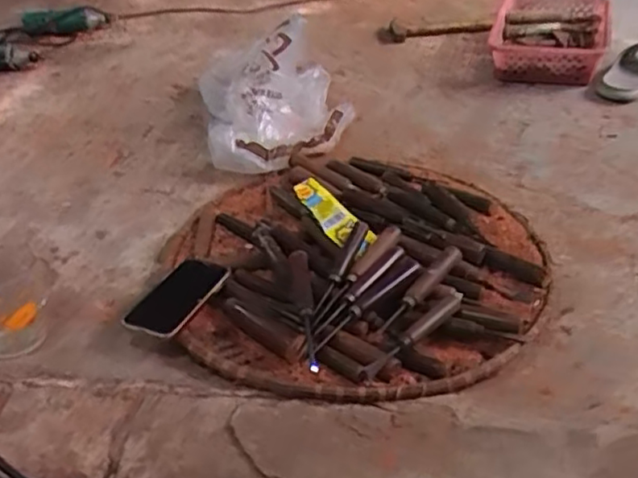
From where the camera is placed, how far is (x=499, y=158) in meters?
1.123

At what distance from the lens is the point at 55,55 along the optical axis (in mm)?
1426

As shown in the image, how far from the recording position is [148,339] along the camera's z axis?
74.1 centimetres

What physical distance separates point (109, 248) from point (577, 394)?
0.626 metres

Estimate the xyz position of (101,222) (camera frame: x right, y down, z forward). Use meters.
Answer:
(-0.323, -0.024, 0.947)

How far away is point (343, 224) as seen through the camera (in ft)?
2.800

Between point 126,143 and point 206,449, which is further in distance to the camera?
point 126,143

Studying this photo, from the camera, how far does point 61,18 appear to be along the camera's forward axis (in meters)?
1.473

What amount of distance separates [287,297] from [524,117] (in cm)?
65.7

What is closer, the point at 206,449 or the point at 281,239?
the point at 206,449

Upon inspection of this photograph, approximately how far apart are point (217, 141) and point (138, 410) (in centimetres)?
52.4

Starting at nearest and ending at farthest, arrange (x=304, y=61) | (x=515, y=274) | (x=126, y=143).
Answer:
(x=515, y=274) → (x=126, y=143) → (x=304, y=61)

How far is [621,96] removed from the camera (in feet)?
4.174

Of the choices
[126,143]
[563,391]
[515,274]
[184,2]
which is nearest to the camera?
[563,391]

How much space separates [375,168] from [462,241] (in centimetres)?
22.8

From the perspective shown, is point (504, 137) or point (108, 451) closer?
point (108, 451)

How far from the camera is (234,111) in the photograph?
1110mm

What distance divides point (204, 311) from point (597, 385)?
45.4 centimetres

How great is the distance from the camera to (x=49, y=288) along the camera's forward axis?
2.697 ft

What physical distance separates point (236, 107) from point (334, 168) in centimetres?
21.8

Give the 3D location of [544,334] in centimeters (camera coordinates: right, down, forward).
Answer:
(27.3, 11.5, 77.3)

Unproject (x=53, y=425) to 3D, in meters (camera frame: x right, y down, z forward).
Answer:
(-0.269, 0.189, 0.649)

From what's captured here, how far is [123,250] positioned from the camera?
888 millimetres
